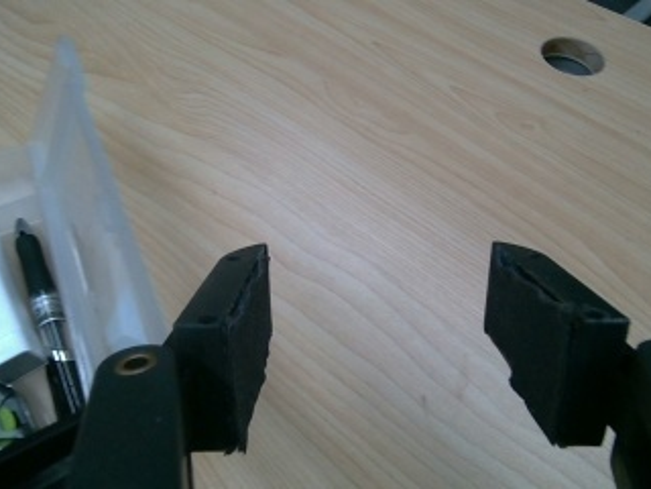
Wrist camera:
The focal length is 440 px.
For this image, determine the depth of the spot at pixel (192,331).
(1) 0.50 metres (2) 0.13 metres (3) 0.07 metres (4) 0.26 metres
(3) 0.07 metres
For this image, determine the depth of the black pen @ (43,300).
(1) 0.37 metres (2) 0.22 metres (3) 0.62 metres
(2) 0.22 metres
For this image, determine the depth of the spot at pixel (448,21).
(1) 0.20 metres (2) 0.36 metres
(2) 0.36 metres
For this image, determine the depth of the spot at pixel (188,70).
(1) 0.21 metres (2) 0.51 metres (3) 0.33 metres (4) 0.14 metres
(3) 0.33 metres
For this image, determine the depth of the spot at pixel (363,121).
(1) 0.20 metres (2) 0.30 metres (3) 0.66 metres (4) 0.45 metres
(2) 0.30 metres
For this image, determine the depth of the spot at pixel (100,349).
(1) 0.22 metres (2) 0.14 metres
(1) 0.22 metres
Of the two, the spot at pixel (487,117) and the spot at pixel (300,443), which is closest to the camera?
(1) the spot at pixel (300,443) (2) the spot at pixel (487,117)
(1) the spot at pixel (300,443)
